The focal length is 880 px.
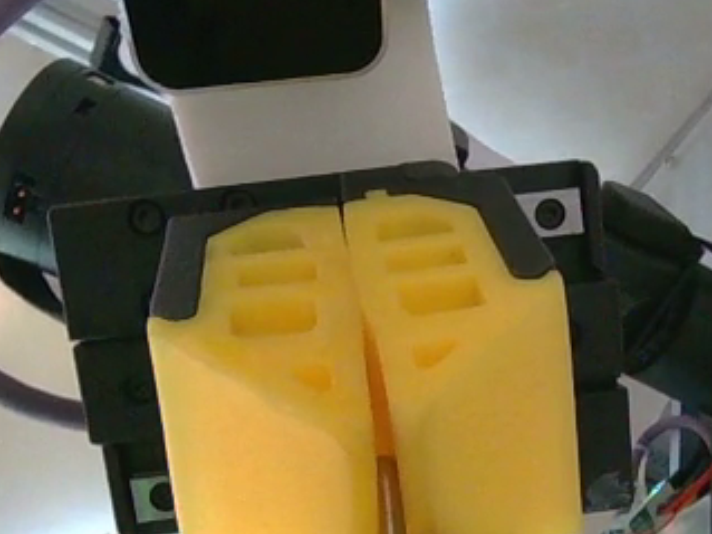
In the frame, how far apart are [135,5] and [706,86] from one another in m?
0.60

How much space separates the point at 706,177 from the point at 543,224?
1.558ft

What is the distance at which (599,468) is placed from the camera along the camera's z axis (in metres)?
0.16

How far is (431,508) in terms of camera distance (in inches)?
3.32

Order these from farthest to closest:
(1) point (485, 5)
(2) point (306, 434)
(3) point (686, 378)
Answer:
(1) point (485, 5), (3) point (686, 378), (2) point (306, 434)

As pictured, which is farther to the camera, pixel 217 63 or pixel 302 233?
pixel 217 63

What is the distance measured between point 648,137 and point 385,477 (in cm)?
67.6

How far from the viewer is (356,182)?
0.480ft

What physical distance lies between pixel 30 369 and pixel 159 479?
130.20 inches

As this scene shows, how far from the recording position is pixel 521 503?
0.09 m

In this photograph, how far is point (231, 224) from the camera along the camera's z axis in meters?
0.13

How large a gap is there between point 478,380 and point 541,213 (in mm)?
86

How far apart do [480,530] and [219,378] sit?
0.03 metres

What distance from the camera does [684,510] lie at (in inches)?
16.63

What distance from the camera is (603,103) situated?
0.70 metres

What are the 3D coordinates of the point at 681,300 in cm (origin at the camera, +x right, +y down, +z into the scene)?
(14.1, 1.4, 37.3)

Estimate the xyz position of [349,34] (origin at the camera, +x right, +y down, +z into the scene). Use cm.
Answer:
(-0.1, -3.7, 14.9)

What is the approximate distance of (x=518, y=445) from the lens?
93 mm

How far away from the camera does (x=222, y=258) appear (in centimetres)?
12.2

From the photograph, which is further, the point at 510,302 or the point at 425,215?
the point at 425,215

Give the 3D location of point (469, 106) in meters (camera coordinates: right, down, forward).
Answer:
(0.094, -0.130, 0.735)

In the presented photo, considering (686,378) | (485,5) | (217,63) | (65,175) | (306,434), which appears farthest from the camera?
(485,5)
